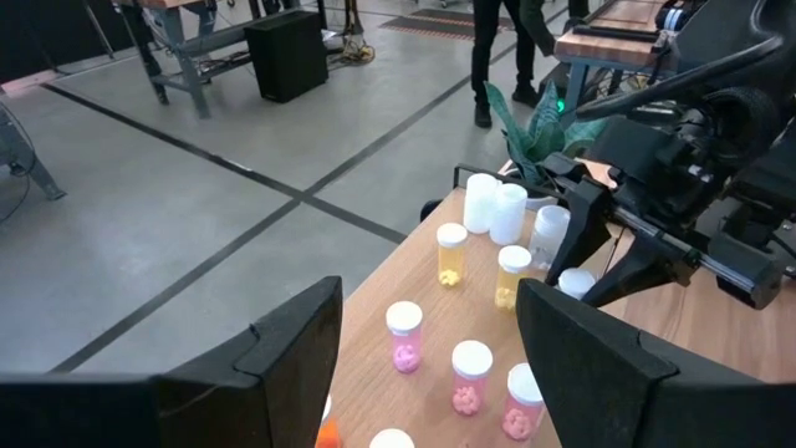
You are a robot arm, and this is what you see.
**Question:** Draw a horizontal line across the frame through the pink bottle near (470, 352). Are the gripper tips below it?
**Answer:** no

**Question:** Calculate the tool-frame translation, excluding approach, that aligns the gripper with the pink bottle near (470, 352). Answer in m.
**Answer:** right by 0.036 metres, then down by 0.116 metres

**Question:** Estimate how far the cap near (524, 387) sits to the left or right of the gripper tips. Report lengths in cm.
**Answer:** right by 7.0 centimetres

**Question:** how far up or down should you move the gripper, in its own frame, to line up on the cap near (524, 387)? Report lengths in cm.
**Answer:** down by 13.2 centimetres

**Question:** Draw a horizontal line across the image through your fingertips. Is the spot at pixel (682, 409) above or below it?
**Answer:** below

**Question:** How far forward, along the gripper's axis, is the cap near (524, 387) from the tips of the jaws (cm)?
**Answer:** 11.4 centimetres

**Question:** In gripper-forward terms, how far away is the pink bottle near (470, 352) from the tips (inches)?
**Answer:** 5.1 inches

